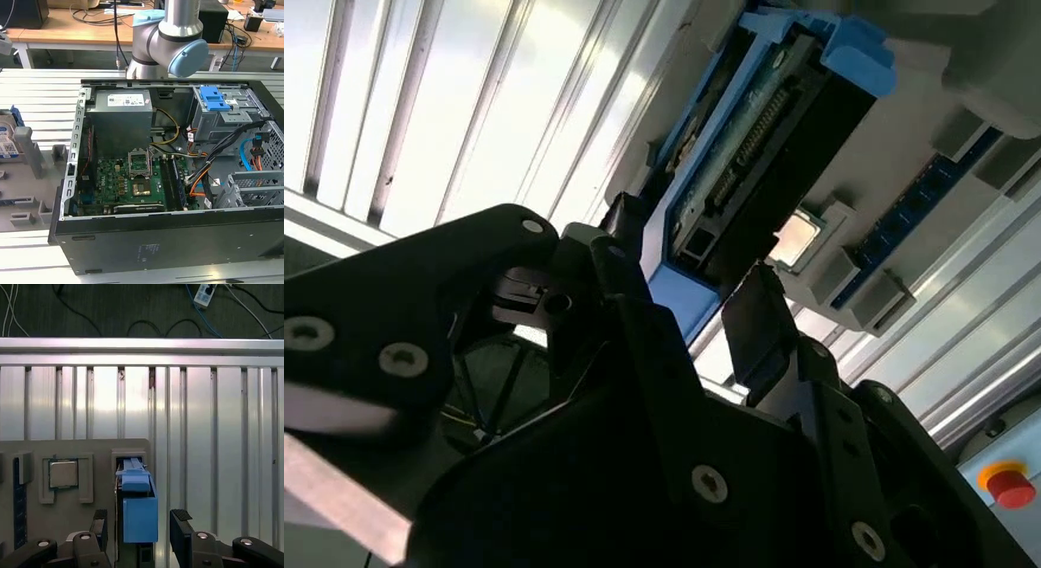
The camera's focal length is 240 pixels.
Hey, which is nearer the camera, the disk at 139,506 or the spot at 267,299?
=> disk at 139,506
Between the grey holder plate at 97,451 and the spot at 119,535, which is nearer the lens?
=> spot at 119,535
How far apart, point to point, are the spot at 37,492 and the grey holder plate at 97,451 (inches)?
=> 3.5
If I'm looking through this camera, how far away is the square processor chip at 64,474 (inches)?
=> 10.7
How far off is the spot at 158,383 from whoever took this picture (inches)?
=> 12.0
Estimate the distance that separates the disk at 139,506 and the square processor chip at 64,474. Give it in inches.
=> 6.4
